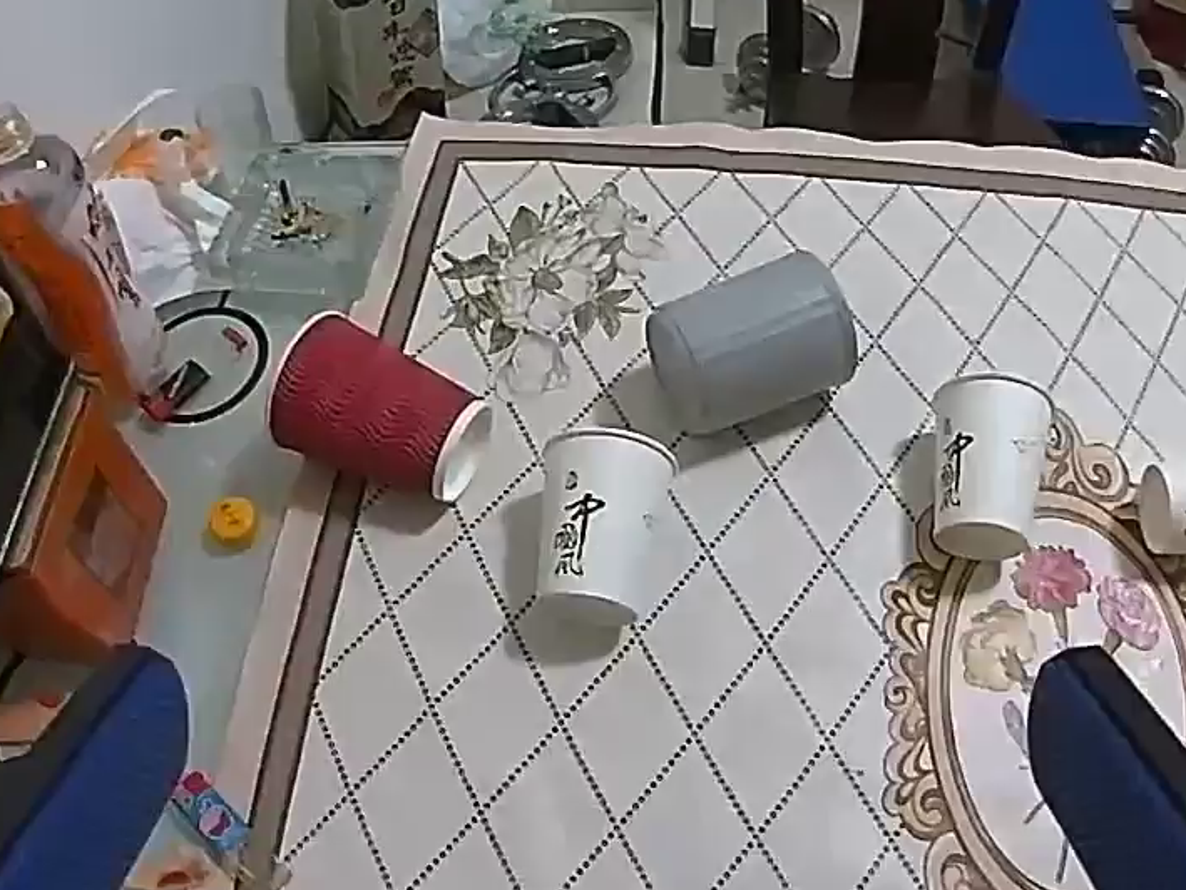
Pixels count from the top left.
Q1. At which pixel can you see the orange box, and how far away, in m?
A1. [84, 541], 0.50 m

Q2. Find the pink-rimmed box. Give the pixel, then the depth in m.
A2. I don't see the pink-rimmed box anywhere in the frame.

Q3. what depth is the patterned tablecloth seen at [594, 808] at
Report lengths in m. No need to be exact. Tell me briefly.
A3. Somewhere near 0.48 m.

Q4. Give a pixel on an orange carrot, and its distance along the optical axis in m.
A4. I don't see the orange carrot anywhere in the frame.

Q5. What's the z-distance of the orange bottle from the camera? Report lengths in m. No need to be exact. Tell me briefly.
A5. Its depth is about 0.54 m.

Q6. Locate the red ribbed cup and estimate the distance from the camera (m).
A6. [372, 407], 0.56 m

